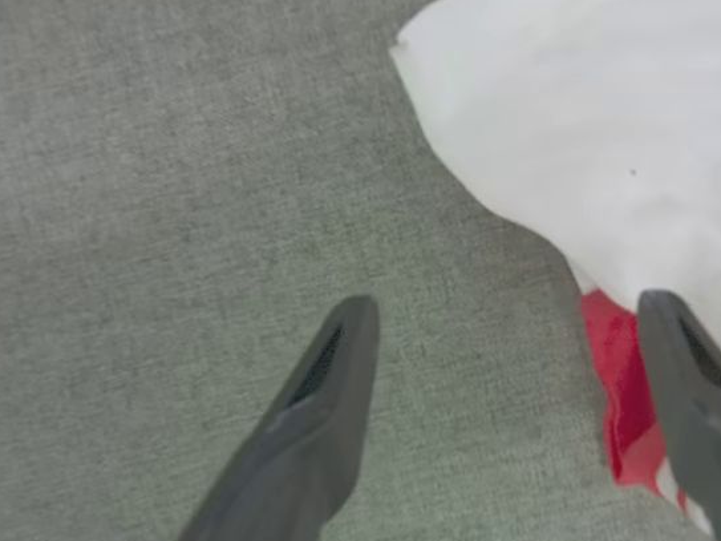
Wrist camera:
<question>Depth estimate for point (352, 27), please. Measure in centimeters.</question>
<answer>Point (352, 27) sits about 14.8 centimeters away.</answer>
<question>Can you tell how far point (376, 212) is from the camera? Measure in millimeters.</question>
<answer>Point (376, 212) sits about 147 millimeters away.</answer>
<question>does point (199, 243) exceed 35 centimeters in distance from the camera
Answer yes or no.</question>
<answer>No</answer>
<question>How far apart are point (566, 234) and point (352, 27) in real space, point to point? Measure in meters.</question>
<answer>My estimate is 0.068 meters.</answer>
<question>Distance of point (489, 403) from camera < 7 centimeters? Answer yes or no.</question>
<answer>No</answer>
